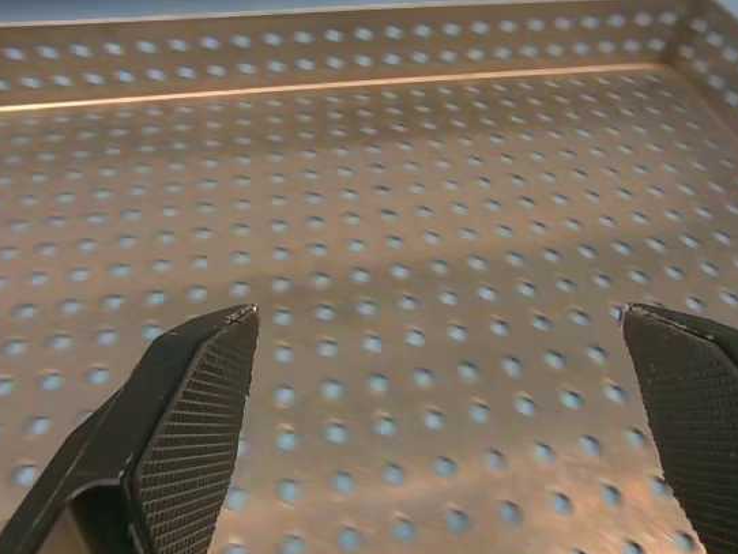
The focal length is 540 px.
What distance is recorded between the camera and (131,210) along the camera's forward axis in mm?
227

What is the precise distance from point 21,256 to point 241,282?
8.9 centimetres

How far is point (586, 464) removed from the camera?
17.0 centimetres

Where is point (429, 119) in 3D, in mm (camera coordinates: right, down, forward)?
(30, -80, 269)

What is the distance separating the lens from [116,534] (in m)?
0.059

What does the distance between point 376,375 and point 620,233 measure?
0.408 feet

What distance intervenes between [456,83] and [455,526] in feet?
0.724

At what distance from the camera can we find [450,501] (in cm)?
16.2

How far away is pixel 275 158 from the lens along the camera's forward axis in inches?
9.83

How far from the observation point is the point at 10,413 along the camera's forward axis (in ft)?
0.571

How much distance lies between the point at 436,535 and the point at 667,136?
225mm

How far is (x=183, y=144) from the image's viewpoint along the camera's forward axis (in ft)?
0.829

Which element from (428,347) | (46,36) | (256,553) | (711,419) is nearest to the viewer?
(711,419)

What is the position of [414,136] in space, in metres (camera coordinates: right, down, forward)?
(0.022, -0.068, 0.260)

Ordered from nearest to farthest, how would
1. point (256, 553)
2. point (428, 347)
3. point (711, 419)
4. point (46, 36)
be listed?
point (711, 419), point (256, 553), point (428, 347), point (46, 36)

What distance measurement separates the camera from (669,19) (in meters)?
0.285

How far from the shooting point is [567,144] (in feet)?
0.854

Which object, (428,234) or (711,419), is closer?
(711,419)

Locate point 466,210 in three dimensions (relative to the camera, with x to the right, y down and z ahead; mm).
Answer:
(42, -29, 234)

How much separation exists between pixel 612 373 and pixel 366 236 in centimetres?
10.6

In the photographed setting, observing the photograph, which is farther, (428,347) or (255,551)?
(428,347)
